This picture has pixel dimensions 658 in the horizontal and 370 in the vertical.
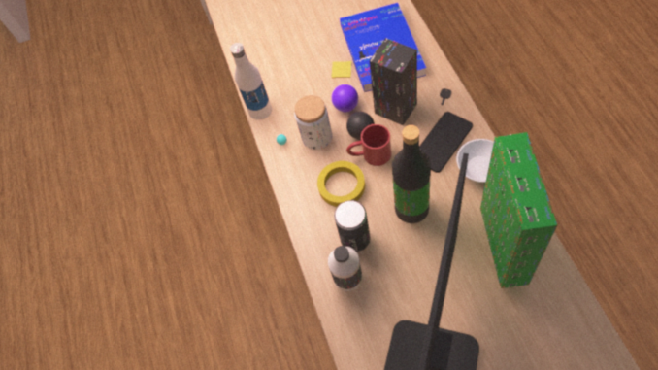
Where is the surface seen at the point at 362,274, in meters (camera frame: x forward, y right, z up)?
(1.267, 0.071, -0.188)

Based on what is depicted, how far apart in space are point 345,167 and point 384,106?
17.5 cm

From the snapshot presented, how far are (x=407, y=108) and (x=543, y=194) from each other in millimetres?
484

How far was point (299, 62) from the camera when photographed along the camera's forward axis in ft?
5.154

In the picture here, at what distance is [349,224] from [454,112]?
1.436 feet

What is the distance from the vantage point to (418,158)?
1119 mm

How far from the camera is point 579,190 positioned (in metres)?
2.079

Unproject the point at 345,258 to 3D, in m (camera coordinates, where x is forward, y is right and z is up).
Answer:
(1.146, 0.033, -0.140)

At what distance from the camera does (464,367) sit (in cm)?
114.0

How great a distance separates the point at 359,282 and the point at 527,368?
0.361 m

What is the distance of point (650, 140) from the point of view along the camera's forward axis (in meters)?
2.139

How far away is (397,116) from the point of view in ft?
4.631

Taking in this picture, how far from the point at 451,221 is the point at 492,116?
60.37 inches

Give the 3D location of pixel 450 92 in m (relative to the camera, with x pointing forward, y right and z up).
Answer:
(1.460, 0.298, 0.225)

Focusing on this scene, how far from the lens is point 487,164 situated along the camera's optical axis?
1.351 metres

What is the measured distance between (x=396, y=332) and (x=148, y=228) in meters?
1.315

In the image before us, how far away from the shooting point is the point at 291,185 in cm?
139.3

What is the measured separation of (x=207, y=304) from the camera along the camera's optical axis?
2051mm
